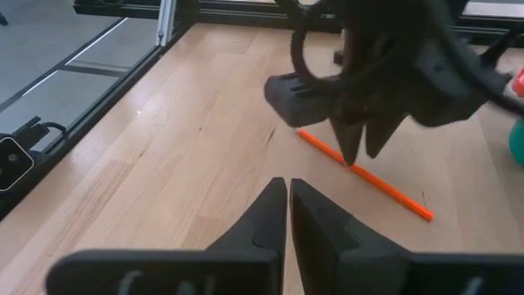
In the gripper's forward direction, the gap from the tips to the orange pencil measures 17.3 cm.
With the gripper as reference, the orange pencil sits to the right.
